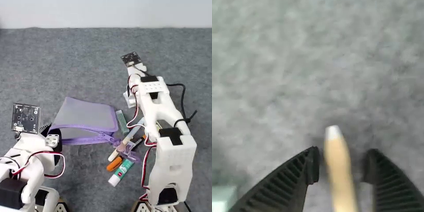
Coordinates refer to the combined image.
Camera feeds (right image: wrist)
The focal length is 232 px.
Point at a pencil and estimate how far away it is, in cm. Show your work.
Location: (341, 194)
Edges: (330, 185), (353, 181)
Apparent span = √((353 − 330)² + (185 − 181)²) = 23 px
Physical span ≈ 1.2 cm
Distance from the camera = focal length × physical span ÷ apparent span = 232 × 1.2 ÷ 23 = 12.1 cm
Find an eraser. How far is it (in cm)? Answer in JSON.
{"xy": [215, 204], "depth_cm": 10.4}
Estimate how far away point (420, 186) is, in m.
0.129
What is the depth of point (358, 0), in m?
0.113
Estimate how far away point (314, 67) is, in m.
0.116
